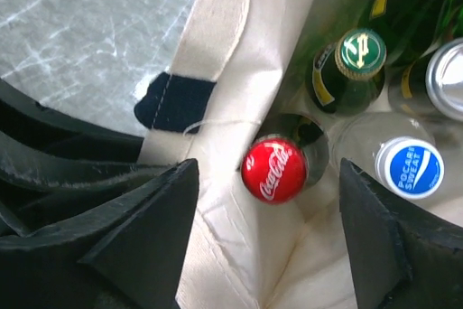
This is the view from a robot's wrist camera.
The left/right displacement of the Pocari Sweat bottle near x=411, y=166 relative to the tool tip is seventy millimetres to the right.
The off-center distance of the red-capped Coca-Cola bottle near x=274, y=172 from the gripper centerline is four millimetres to the right.
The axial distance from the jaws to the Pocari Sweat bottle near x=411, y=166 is fifteen millimetres.
